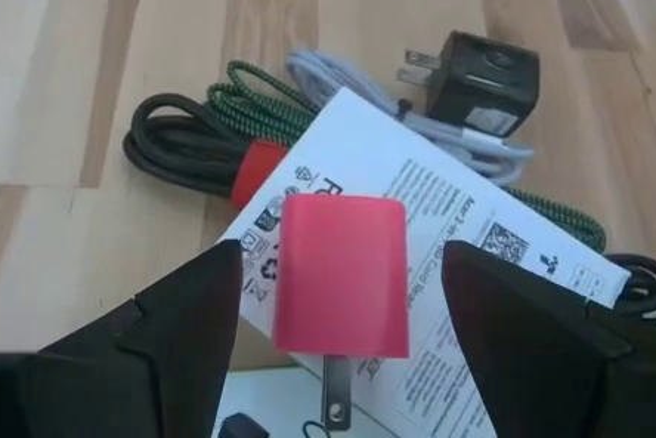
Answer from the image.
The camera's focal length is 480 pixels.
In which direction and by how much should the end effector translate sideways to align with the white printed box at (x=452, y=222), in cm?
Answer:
3.9 centimetres right
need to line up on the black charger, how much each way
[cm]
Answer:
6.4 centimetres right; 2.3 centimetres up
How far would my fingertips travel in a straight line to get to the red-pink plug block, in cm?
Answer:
About 0.7 centimetres
